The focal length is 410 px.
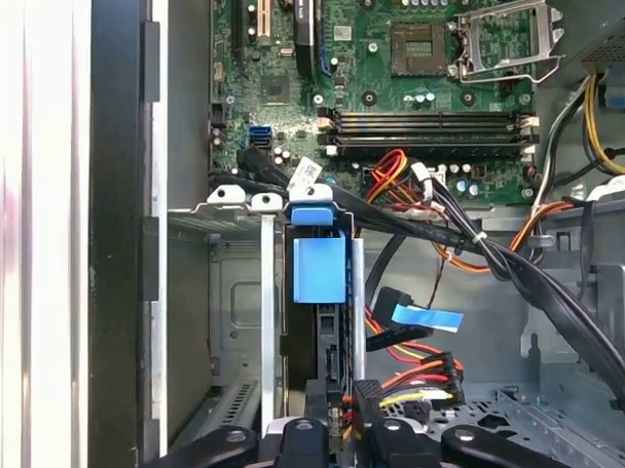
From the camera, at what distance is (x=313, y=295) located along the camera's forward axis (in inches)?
6.43

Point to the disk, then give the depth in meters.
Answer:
(319, 267), 0.164 meters

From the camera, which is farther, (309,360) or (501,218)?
(501,218)

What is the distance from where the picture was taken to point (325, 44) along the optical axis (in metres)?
0.311

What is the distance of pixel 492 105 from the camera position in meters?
0.308

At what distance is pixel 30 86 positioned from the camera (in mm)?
332

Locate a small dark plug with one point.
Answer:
(350,400)

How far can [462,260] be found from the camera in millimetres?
313

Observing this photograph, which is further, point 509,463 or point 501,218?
point 501,218

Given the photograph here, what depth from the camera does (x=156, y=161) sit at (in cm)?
15.7

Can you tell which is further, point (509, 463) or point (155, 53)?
point (155, 53)

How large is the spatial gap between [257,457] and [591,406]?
246 mm

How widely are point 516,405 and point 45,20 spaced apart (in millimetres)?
471

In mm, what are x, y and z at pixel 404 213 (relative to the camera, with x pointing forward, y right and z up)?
(257, 58, 12)

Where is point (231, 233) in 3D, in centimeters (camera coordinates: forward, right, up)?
(31.5, -6.2, 0.0)

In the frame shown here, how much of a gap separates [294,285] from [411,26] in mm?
247

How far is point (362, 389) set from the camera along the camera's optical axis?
0.142m

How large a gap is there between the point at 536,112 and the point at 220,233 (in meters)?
0.264

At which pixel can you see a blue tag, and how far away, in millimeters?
(429, 318), 151 millimeters

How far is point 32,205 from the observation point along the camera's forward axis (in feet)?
1.072
